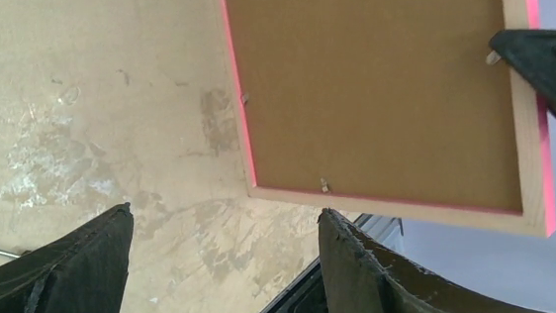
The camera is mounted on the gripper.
> Sideways move to line up with the board at 392,129, please. Use cm.
right by 13.4 cm
> Robot, how far forward along the gripper's pointing direction is the board at 392,129 from your fingertips? Use cm.
17.7 cm
